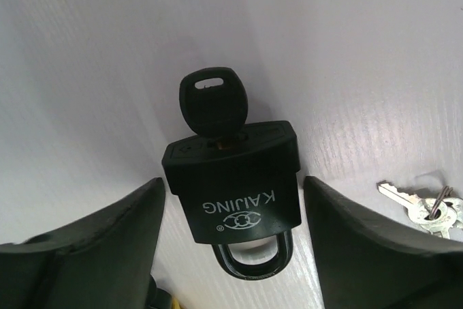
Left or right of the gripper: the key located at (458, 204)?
Right
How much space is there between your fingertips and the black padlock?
Around 3.4 cm
